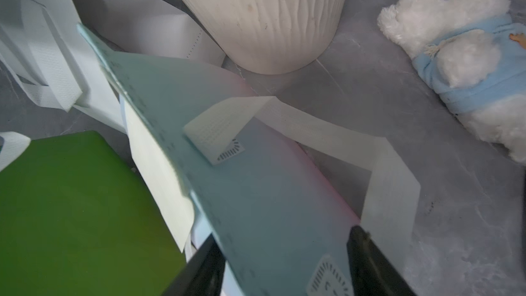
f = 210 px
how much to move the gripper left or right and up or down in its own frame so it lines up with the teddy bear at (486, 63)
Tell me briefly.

It's 17.9cm to the right and 4.4cm up.

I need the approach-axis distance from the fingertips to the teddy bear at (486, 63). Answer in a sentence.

Depth-wise, along the approach, the teddy bear at (486, 63) lies in front of the fingers by 12.7cm.

